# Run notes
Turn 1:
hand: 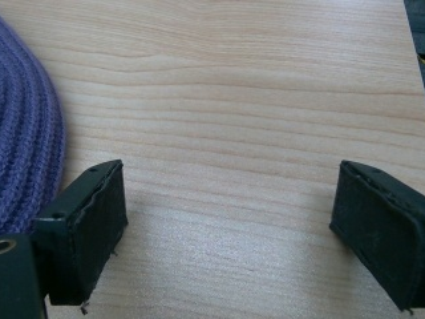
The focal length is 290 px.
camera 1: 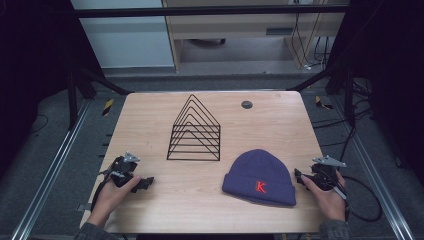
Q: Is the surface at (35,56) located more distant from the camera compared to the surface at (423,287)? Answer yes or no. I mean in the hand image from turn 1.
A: Yes.
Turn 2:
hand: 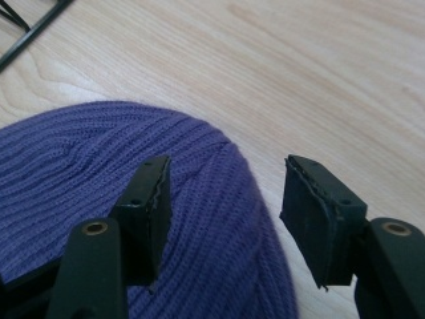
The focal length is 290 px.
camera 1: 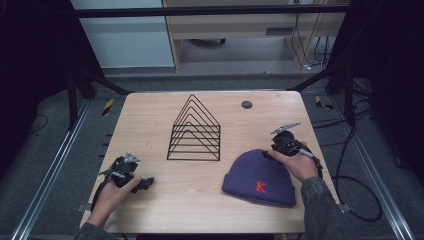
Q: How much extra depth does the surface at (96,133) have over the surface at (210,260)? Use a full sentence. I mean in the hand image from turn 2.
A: Subtracting the depth of the surface at (210,260) from that of the surface at (96,133) gives 0.024 meters.
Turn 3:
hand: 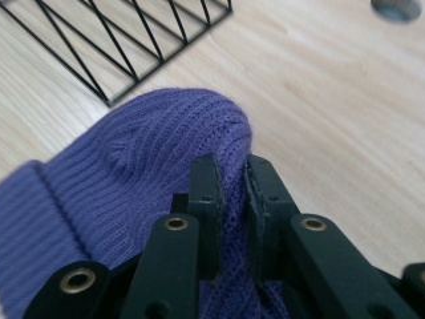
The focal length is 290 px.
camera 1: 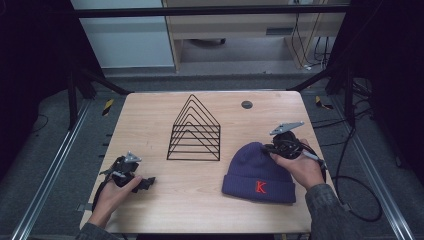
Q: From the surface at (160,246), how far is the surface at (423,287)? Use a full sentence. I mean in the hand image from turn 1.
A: The real-world distance between the surface at (160,246) and the surface at (423,287) is approximately 0.073 meters.
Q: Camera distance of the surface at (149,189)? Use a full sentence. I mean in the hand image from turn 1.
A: Looking through the camera, the surface at (149,189) is about 0.110 meters away.
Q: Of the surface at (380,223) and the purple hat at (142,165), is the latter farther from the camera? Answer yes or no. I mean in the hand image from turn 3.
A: No.
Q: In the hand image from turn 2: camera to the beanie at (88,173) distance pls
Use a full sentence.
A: Along the camera's viewing axis, the beanie at (88,173) is 0.153 meters out.
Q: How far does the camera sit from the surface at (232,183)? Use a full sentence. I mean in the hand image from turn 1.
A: Seen from the camera, the surface at (232,183) lies at a depth of 0.112 meters.
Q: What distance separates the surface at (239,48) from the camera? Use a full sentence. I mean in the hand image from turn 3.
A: The distance from the camera to the surface at (239,48) is 0.274 meters.
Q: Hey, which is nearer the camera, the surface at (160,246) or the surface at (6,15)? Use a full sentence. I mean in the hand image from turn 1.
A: In the depth comparison of the surface at (160,246) and the surface at (6,15), the closer one is the surface at (160,246).
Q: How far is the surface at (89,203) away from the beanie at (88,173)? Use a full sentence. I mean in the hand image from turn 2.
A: In the real scene, the surface at (89,203) and the beanie at (88,173) are separated by 0.018 meters, point to point.
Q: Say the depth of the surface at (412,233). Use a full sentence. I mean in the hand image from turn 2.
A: The estimated depth of the surface at (412,233) from the camera is 0.066 meters.
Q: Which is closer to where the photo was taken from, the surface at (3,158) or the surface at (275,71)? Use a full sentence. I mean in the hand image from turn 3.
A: Comparing how far the surface at (3,158) and the surface at (275,71) are from the camera, the nearer is the surface at (3,158).
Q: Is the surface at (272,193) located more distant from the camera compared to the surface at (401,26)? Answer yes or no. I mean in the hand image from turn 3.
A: No.
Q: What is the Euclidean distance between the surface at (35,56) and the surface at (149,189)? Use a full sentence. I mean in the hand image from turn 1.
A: The segment joining the surface at (35,56) and the surface at (149,189) has a length of 0.088 meters.
